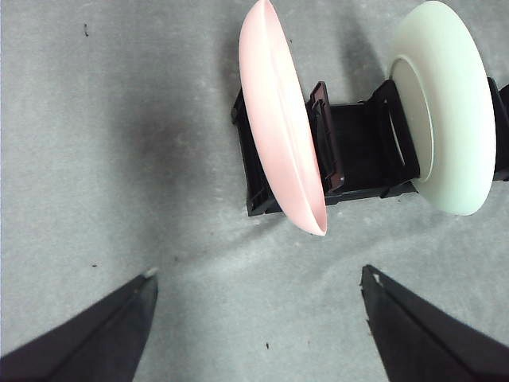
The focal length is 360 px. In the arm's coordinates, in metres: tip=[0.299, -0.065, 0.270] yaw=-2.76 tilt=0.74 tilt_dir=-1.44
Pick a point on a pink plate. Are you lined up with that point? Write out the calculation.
Pink plate: pixel (271, 87)
Going straight down, the gripper lands at: (205, 308)
Error right in the image ≈ 0.021 m
Error up in the image ≈ 0.126 m
Image right, in the arm's axes = (cos(yaw), sin(yaw)) = (cos(-2.76), sin(-2.76)) = (-0.928, -0.372)
Image up, in the arm's axes = (-sin(yaw), cos(yaw)) = (0.372, -0.928)
Move = error right · image right + error up · image up = 0.021 · (-0.928, -0.372) + 0.126 · (0.372, -0.928) = (0.027, -0.125) m
New position = tip + move = (0.299, -0.065) + (0.027, -0.125) = (0.326, -0.190) m
Length of the move = √(0.027² + (-0.125)²) = 0.128 m
Lined up (within 0.02 m)? 0.128 ≥ 0.02, so no
